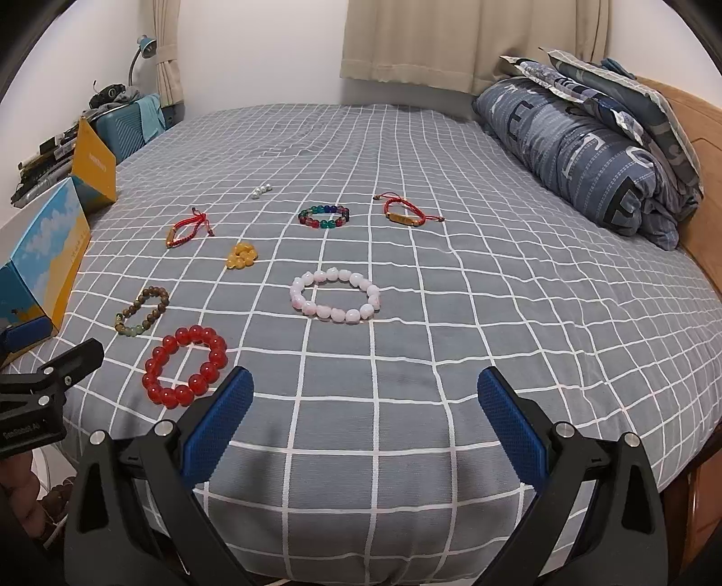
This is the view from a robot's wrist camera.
Q: Work out how far the bed at <451, 316> is from the camera's viewpoint. Reply in plain English.
A: Looking through the camera, the bed at <451, 316> is about 23.7cm away.
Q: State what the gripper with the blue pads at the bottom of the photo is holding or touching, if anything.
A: The gripper is open and isn't holding anything.
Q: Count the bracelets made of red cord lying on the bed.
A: Two
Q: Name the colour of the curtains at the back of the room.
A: Beige
